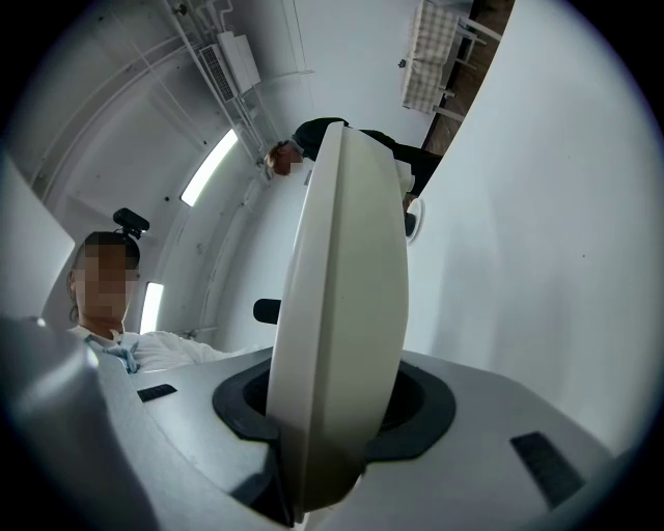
From this vantage point, how far off is the spot at pixel <253, 179>? [inches] A rough figure will do. Just the number.
108
Where along the depth axis is the spot at pixel <411, 236>, counting from the camera? [inches] A rough figure will do. Just the number.
19
Need the farther of the spot at pixel <411, 252> and the spot at pixel <232, 138> from the camera.
spot at pixel <232, 138>
What's the 3D distance the spot at pixel <232, 138> to the spot at pixel <253, 179>? [inches] A rough figure will do. Just the number.
43
Can you tell how far the spot at pixel <223, 147> is from the camera? [inches] A rough figure will do. Just the number.
63
